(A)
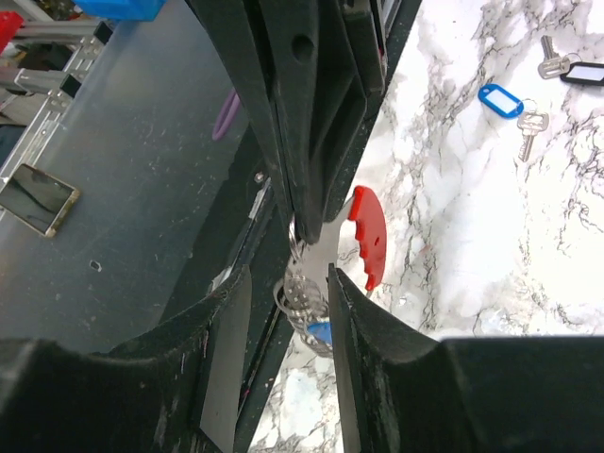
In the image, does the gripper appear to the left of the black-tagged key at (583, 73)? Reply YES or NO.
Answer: YES
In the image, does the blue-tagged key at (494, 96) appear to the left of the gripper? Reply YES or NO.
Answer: NO
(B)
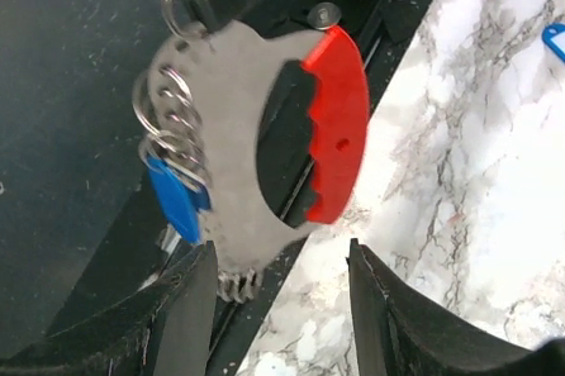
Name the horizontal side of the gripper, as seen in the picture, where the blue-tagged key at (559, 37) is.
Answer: Right
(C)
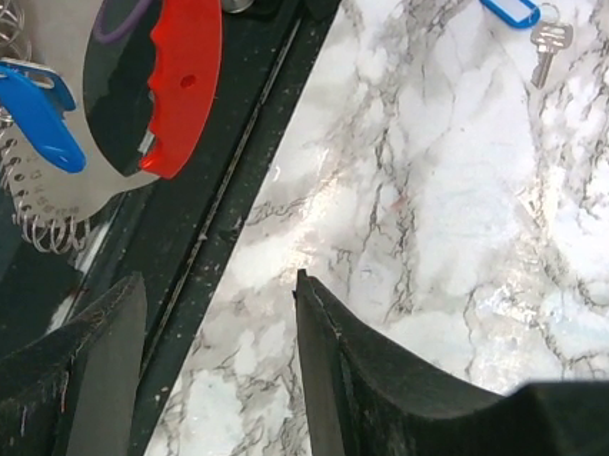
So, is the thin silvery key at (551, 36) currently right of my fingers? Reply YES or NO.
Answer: YES
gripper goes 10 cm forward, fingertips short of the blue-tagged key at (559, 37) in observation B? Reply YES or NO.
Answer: YES
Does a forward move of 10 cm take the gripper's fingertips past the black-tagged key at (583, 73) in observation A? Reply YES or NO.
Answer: NO
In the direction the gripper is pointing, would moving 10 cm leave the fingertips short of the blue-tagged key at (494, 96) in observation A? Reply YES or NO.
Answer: YES
